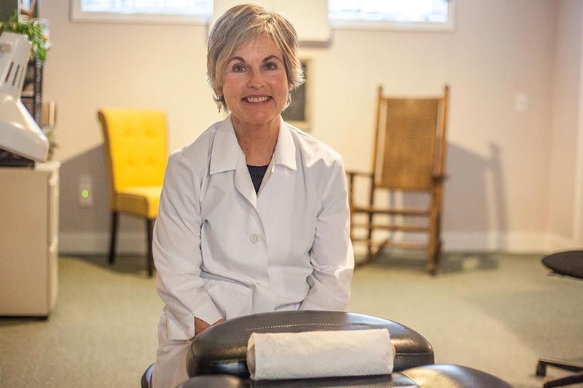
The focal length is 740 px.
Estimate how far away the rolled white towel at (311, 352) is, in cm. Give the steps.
Edge pixels: (246, 356), (394, 352)
Real size ≈ 22.2 cm
Size in the image = sqrt((394 - 246)^2 + (356 - 352)^2) = 148 px
Depth = focal length * real size / size in the image = 740 * 22.2 / 148 = 111.0 cm
